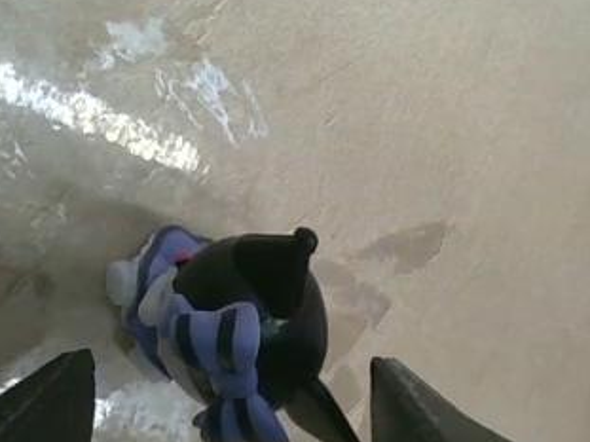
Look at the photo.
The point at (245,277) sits 12.9 centimeters from the camera.
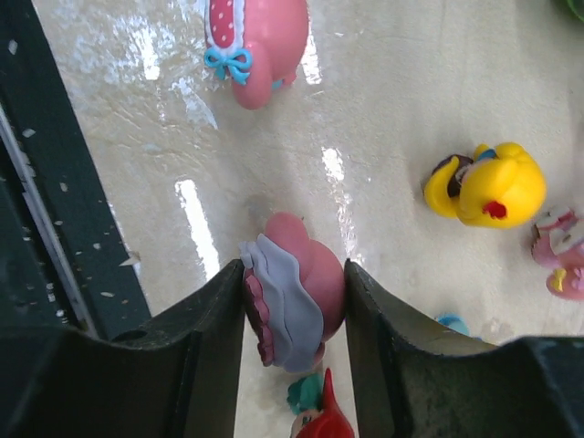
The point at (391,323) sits 8.2 centimeters from the camera.
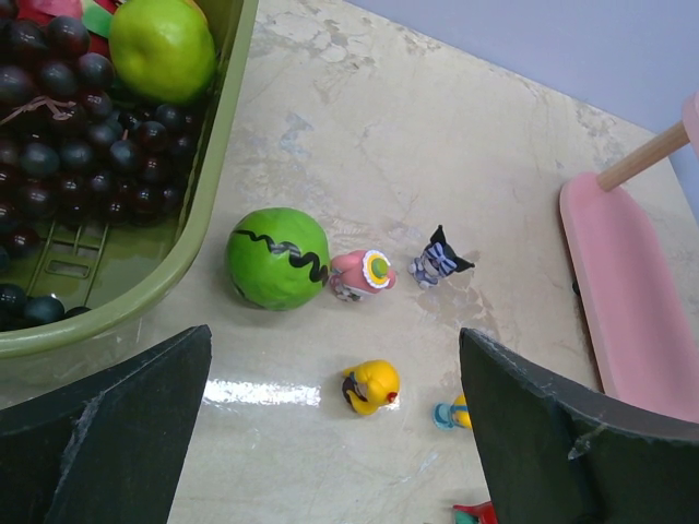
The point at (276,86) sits 46.9 centimeters from the camera.
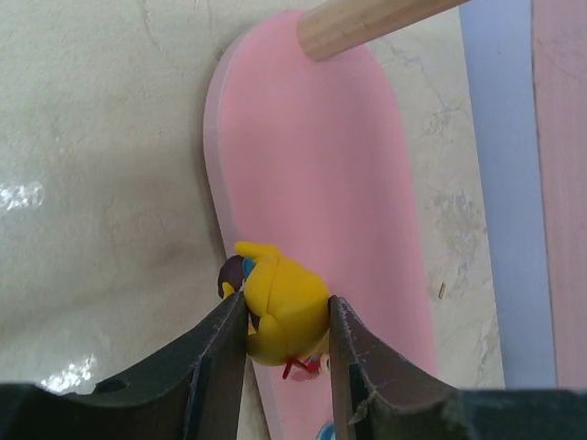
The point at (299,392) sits 25.0 centimeters from the camera.
